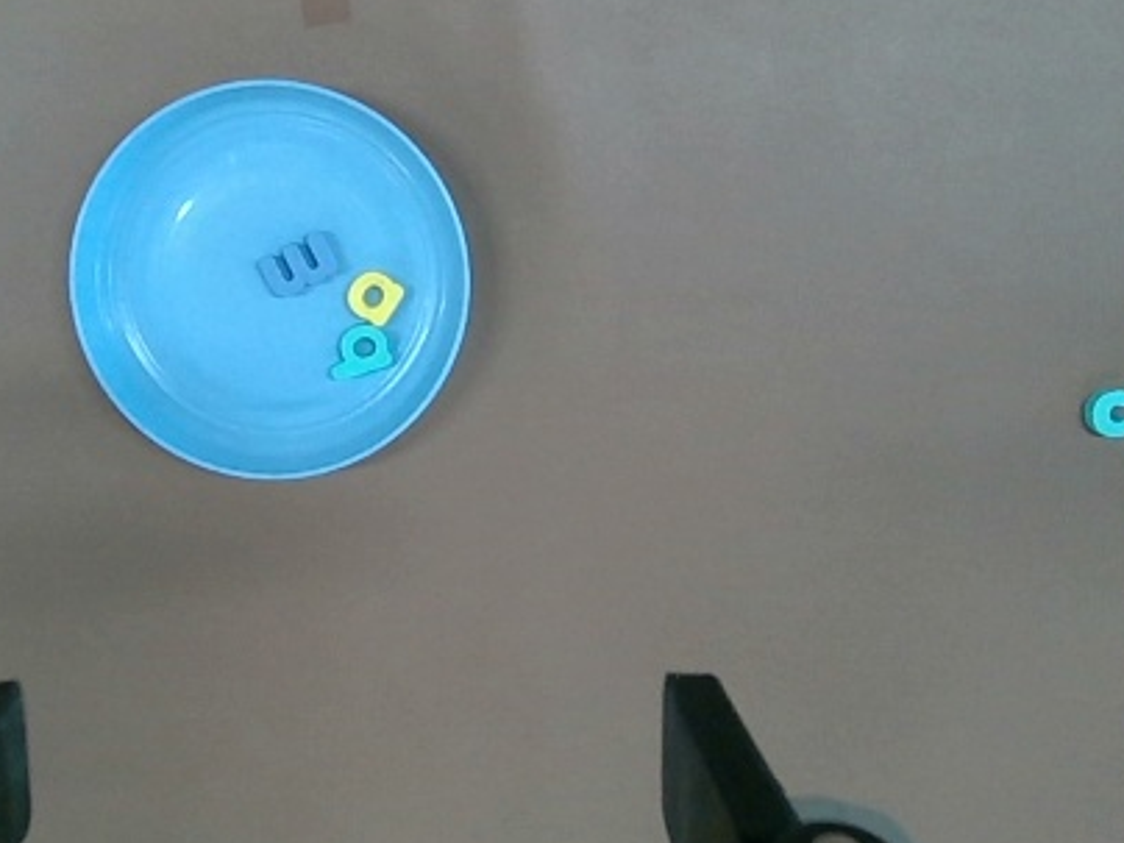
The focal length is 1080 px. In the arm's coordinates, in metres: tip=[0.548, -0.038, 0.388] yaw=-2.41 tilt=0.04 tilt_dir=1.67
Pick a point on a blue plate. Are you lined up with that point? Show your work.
Blue plate: at (173, 207)
Going straight down, the gripper lands at: (416, 320)
Gap right in the picture: about -0.122 m
Gap up in the picture: about 0.061 m
Picture right, in the arm's axes = (cos(yaw), sin(yaw)) = (cos(-2.41), sin(-2.41)) = (-0.744, -0.668)
Picture up, in the arm's axes = (-sin(yaw), cos(yaw)) = (0.668, -0.744)
Move = gap right * picture right + gap up * picture up = -0.122 * (-0.744, -0.668) + 0.061 * (0.668, -0.744) = (0.132, 0.036) m
New position = tip + move = (0.548, -0.038) + (0.132, 0.036) = (0.680, -0.002) m
Distance to move = sqrt(0.132^2 + 0.036^2) = 0.137 m
Lined up (within 0.02 m)? 0.137 >= 0.02, so no
